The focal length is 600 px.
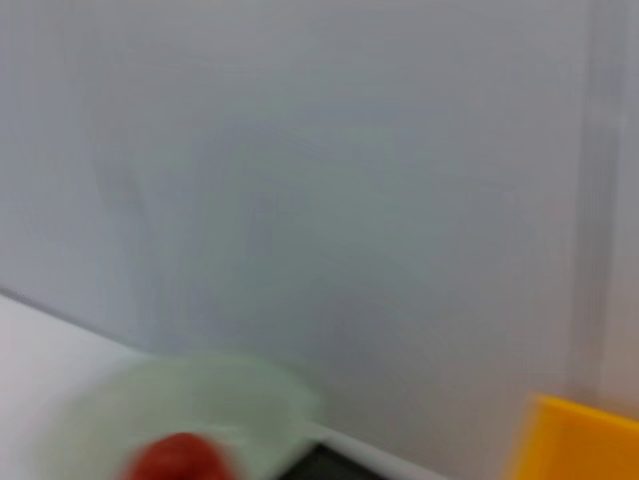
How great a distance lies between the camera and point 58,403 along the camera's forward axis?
0.584 metres

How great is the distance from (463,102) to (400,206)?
0.083 metres

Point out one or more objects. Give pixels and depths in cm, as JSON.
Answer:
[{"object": "fruit plate", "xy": [199, 391], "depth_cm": 54.6}, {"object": "orange", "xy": [180, 459], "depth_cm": 42.5}]

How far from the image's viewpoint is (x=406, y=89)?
363mm

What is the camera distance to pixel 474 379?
1.414ft

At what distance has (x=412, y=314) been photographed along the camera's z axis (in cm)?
43.6

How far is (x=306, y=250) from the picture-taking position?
46.7 cm

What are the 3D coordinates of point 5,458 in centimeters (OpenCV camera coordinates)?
(-27.3, 18.4, 51.7)

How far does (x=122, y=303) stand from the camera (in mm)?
655

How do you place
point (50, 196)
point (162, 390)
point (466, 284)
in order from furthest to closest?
point (50, 196) → point (162, 390) → point (466, 284)

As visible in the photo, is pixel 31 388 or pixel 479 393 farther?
pixel 31 388

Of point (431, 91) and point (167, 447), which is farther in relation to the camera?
point (167, 447)

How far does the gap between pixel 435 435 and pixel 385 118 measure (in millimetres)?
253

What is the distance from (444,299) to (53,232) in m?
0.459

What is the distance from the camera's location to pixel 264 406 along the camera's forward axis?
535 millimetres

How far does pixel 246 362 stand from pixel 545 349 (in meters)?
0.273

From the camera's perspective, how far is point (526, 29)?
0.311m

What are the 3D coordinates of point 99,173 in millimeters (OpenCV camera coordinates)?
(-212, -64, 569)
